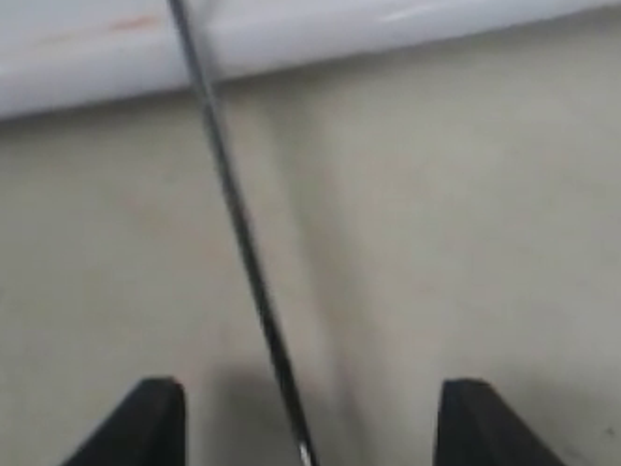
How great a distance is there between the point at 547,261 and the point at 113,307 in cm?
6.0

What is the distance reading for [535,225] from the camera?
0.412ft

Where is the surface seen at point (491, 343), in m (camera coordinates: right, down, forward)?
(0.025, 0.016, 0.130)

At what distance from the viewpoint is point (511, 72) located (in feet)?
0.391

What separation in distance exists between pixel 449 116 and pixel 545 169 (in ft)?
0.049

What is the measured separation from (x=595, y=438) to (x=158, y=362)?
0.064 meters

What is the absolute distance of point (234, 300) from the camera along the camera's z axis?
12.8 centimetres

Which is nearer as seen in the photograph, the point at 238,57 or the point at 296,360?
the point at 238,57

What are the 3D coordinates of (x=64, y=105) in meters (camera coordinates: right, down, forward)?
(-0.029, -0.015, 0.111)

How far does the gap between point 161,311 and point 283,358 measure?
0.018m

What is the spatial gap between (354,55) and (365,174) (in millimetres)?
16

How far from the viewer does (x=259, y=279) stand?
0.127m

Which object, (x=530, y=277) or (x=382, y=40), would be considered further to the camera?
(x=530, y=277)

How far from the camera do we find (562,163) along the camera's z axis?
12.3cm

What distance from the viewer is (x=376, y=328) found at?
13.0 centimetres

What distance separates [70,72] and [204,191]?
0.079 ft

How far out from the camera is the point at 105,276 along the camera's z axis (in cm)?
12.7

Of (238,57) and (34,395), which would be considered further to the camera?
(34,395)

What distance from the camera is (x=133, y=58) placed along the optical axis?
10.9 cm

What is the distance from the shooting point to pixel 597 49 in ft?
0.389

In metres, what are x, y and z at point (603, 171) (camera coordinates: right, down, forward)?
(0.039, -0.008, 0.123)
